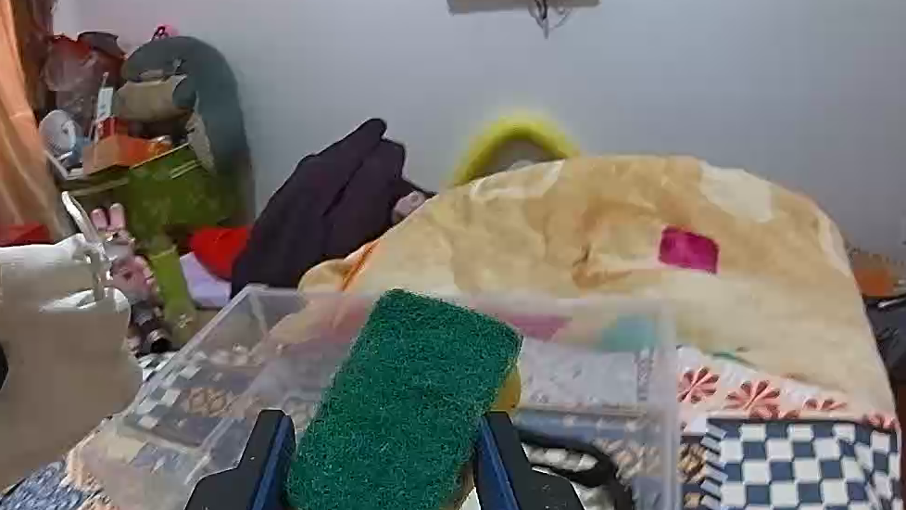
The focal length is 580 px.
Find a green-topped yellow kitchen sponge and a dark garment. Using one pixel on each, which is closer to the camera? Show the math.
Green-topped yellow kitchen sponge: pixel (376, 480), depth ≈ 10.9 cm
Dark garment: pixel (340, 196), depth ≈ 98.2 cm
Depths: 10.9 < 98.2
Answer: green-topped yellow kitchen sponge
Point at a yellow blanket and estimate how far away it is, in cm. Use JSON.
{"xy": [577, 225], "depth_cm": 76.6}
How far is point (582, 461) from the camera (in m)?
0.24
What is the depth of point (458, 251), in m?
0.83
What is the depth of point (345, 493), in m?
0.11
